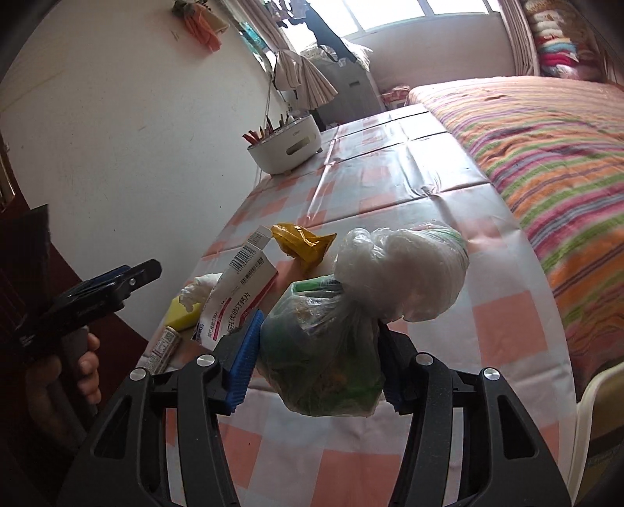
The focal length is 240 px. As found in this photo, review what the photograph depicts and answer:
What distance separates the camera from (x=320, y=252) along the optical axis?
0.913 feet

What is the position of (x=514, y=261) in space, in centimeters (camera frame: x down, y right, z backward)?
(0.5, 18.5, -16.4)

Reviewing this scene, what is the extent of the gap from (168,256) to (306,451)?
0.666 meters

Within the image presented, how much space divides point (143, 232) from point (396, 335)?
70.4cm

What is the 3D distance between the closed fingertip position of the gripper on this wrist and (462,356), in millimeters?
114

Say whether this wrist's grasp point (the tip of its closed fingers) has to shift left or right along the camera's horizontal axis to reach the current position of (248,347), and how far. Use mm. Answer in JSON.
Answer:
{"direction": "left", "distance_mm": 28}

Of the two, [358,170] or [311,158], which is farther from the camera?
[311,158]

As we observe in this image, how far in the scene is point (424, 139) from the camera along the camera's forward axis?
0.440 meters

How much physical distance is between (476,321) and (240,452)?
22.6 centimetres

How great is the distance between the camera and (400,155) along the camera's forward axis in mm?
429

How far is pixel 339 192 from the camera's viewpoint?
417 mm

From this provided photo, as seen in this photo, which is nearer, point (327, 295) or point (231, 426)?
point (327, 295)

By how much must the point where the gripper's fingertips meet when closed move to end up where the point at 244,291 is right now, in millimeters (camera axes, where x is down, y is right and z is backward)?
(4, -80, -135)

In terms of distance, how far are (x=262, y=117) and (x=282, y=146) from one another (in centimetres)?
75.8

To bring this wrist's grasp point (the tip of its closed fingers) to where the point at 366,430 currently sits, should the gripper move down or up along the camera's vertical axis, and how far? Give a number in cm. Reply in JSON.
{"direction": "down", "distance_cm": 8.6}

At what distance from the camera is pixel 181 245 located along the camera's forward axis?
2.207 ft

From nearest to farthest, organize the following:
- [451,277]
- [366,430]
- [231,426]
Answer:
1. [451,277]
2. [366,430]
3. [231,426]

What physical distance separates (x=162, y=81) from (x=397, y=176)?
0.913 metres

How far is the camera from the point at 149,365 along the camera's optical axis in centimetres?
25.0

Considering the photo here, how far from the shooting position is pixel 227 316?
0.824 feet

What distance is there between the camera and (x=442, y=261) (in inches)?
3.20

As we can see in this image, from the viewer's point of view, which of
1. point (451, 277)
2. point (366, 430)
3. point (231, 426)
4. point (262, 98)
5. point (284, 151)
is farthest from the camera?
point (262, 98)

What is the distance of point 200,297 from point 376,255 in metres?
0.260

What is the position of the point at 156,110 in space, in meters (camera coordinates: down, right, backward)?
(-0.506, -0.547, -0.586)

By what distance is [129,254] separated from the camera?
1.674 feet

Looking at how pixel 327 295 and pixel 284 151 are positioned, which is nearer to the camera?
pixel 327 295

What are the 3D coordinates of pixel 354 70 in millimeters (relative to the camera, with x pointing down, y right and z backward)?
(-1463, 321, -1458)
